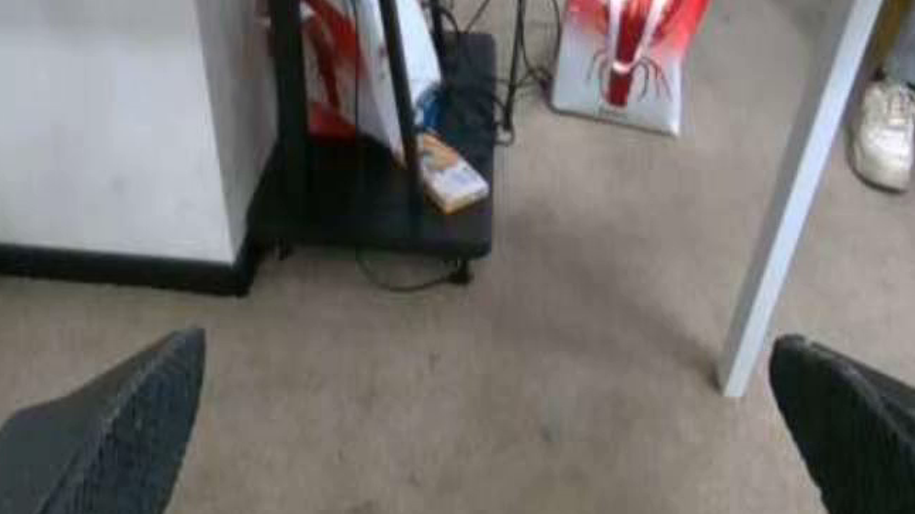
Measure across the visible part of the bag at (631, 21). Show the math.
True size: about 25.9 cm
Endpoints: (566, 7), (693, 35)
Size in the image = sqrt((693 - 566)^2 + (35 - 7)^2) = 130 px
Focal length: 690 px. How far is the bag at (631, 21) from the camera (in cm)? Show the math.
Depth = focal length * true size / size in the image = 690 * 25.9 / 130 = 137.5 cm
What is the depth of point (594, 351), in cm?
107.1
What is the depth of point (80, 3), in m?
0.906
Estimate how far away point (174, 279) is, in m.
1.111
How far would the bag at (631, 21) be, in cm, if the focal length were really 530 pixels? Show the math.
Depth = focal length * true size / size in the image = 530 * 25.9 / 130 = 105.6 cm
